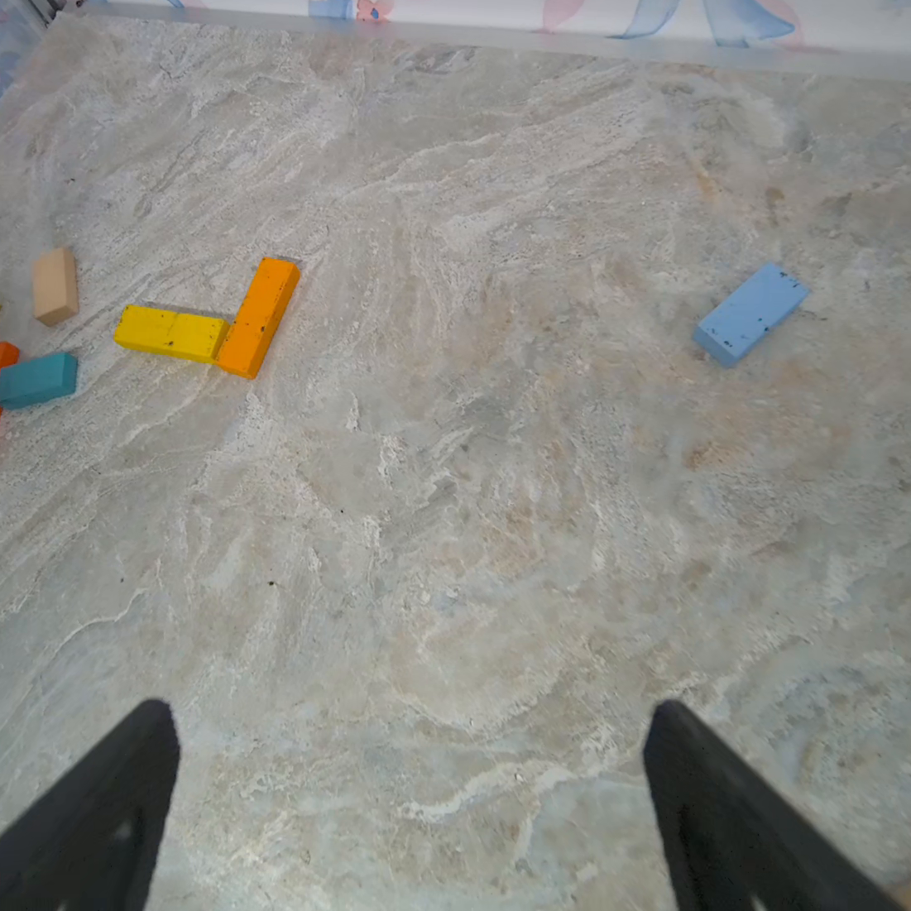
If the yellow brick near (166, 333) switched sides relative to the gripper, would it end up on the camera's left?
No.

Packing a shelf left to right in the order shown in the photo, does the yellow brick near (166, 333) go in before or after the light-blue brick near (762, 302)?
Before.

